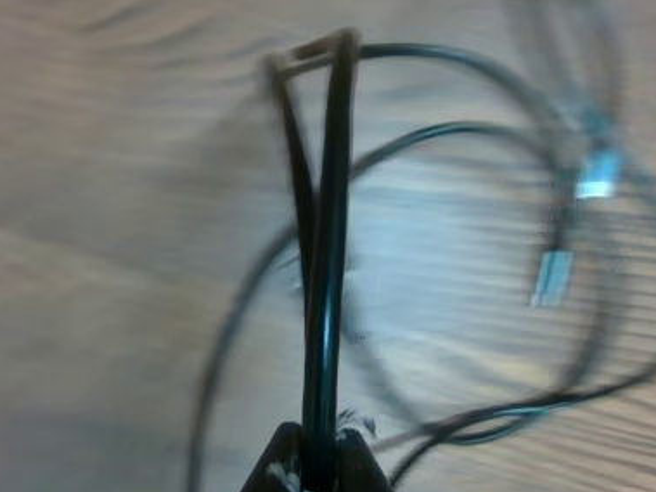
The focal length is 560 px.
(1) What's the distance to the spot at pixel x=184, y=274 from the camera position? Round it.
Solution: I'd say 26 centimeters.
(2) What's the distance to the spot at pixel x=289, y=132 from the camera position? Round it.
Solution: I'd say 26 centimeters.
(3) What's the distance to the spot at pixel x=54, y=279 from the camera position? Round it.
Solution: I'd say 25 centimeters.
